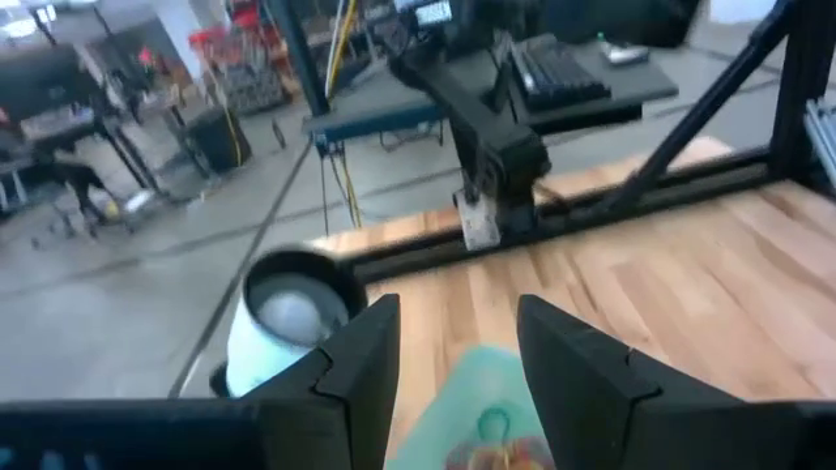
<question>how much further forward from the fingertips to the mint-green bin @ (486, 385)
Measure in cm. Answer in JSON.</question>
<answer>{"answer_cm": 24.8}</answer>
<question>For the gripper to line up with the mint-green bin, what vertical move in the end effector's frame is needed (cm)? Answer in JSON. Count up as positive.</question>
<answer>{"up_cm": -22.4}</answer>
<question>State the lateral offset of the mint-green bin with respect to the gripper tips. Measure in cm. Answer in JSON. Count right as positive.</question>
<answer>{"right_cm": 5.3}</answer>
